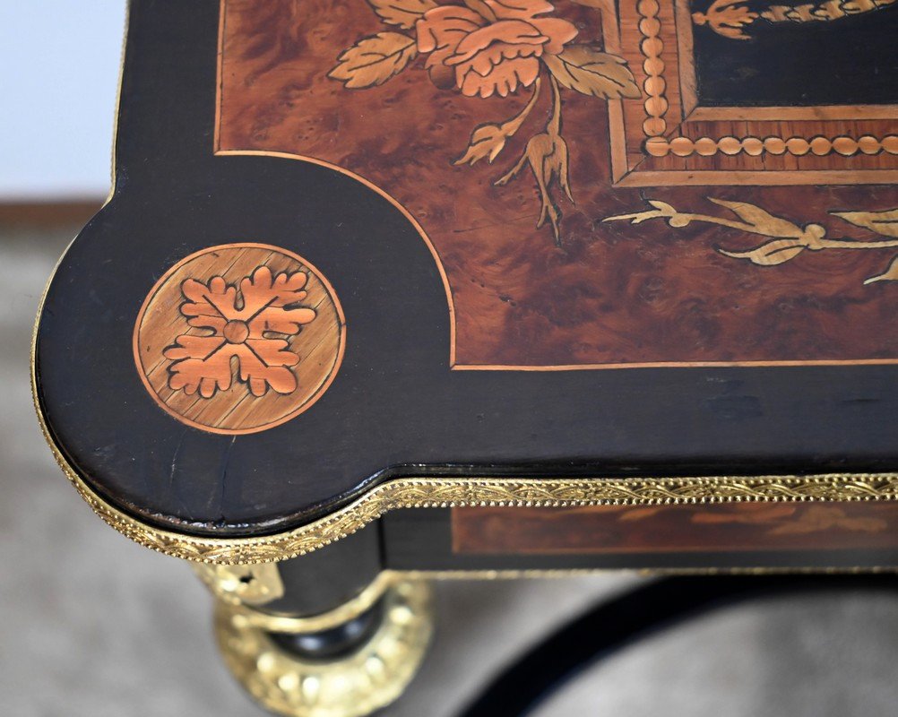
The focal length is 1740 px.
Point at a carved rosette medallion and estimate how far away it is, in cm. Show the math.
Location: (240, 339)
Edges: (135, 362), (342, 314)
Size in pixels = √((342 − 135)² + (362 − 314)²) = 212 px
Real size ≈ 6.5 cm
Depth = focal length × real size ÷ size in pixels = 1740 × 6.5 ÷ 212 = 53.3 cm
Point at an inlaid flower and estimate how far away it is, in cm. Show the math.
Location: (239, 334)
Edges: (168, 383), (307, 280)
Size in pixels = √((307 − 168)² + (383 − 280)²) = 173 px
Real size ≈ 5.2 cm
Depth = focal length × real size ÷ size in pixels = 1740 × 5.2 ÷ 173 = 52.3 cm
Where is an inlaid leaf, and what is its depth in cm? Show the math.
Location: (591, 73)
Edges: (542, 56), (638, 88)
Size in pixels = √((638 − 542)² + (88 − 56)²) = 101 px
Real size ≈ 3.3 cm
Depth = focal length × real size ÷ size in pixels = 1740 × 3.3 ÷ 101 = 56.9 cm
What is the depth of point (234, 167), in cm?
55.7
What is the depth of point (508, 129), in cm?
56.7
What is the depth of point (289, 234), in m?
0.546
